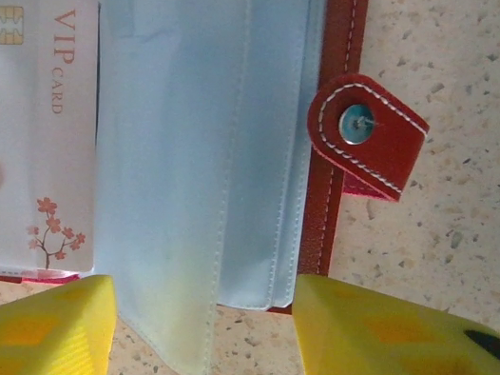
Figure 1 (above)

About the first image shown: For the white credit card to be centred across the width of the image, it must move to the right.
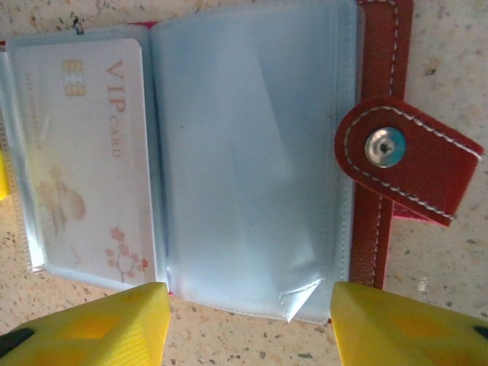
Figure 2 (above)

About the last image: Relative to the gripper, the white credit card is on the left.
